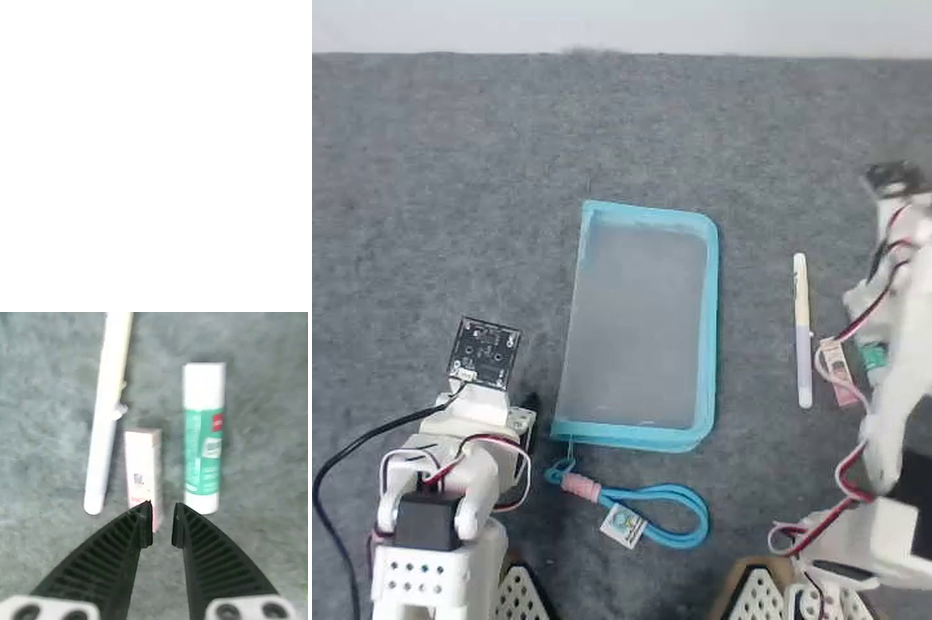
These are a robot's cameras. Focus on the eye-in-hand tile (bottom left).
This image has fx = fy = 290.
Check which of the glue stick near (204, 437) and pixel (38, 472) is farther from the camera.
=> Pixel (38, 472).
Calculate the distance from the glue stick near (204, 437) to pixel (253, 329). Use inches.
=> 2.4 in.
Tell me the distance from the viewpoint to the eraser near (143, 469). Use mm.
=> 160 mm.
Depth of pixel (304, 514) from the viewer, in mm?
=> 181 mm.
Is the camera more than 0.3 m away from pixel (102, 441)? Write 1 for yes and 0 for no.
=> 0
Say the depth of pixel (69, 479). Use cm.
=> 18.4 cm.
